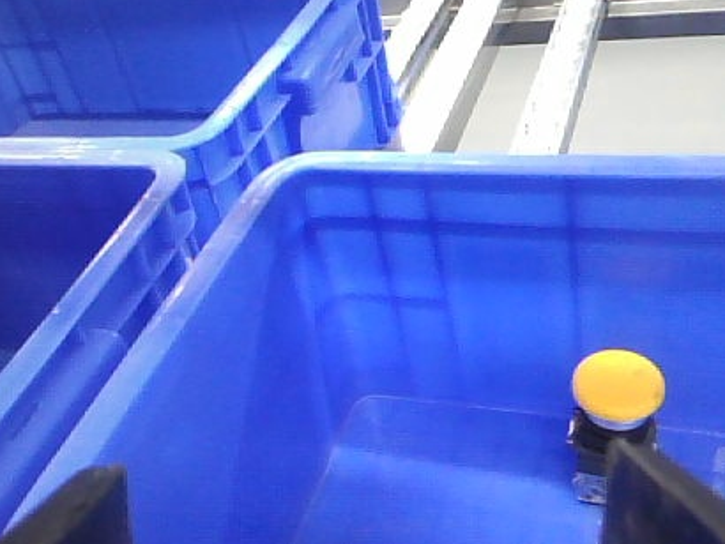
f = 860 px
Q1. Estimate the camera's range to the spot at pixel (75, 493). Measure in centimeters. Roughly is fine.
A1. Roughly 10 cm

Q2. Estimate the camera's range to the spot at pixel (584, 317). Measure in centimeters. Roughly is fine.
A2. Roughly 39 cm

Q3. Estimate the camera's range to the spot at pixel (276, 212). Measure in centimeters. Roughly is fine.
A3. Roughly 38 cm

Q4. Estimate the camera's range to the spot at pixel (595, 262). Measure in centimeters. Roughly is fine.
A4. Roughly 36 cm

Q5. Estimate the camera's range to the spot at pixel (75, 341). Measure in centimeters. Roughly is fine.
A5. Roughly 33 cm

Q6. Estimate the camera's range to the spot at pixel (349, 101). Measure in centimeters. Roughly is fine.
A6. Roughly 61 cm

